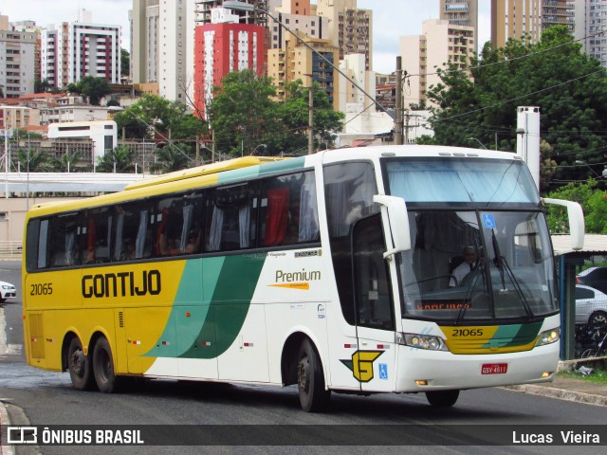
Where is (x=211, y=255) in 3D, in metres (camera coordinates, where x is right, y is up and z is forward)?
(-1.33, -0.40, 16.19)

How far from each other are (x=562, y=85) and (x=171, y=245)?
55676 millimetres

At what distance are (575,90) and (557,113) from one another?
182 centimetres

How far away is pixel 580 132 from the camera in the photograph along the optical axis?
67.6m

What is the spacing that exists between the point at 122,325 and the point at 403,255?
7623mm

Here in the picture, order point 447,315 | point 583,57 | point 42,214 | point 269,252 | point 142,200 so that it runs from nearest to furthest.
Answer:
1. point 447,315
2. point 269,252
3. point 142,200
4. point 42,214
5. point 583,57

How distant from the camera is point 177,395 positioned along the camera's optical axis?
18.4 m

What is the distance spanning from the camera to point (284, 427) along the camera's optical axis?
12523mm

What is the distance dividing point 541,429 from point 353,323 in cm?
246

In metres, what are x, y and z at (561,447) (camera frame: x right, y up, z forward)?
(2.53, -2.17, 11.03)

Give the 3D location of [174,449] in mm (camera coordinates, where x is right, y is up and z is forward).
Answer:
(-1280, -2200, 11102)

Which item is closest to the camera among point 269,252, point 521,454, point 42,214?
point 521,454

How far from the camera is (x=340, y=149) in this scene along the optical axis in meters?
13.9

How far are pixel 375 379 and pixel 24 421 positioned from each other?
14.7ft

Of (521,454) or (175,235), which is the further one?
(175,235)

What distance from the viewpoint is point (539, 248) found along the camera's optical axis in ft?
43.2

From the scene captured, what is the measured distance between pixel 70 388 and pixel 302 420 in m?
8.68

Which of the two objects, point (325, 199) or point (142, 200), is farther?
point (142, 200)

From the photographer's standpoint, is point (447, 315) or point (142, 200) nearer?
point (447, 315)

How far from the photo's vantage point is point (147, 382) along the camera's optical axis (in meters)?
21.9

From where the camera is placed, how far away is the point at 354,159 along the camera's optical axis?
13406 mm

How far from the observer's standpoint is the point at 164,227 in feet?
57.9

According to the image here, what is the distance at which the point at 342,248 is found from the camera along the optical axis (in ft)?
43.9
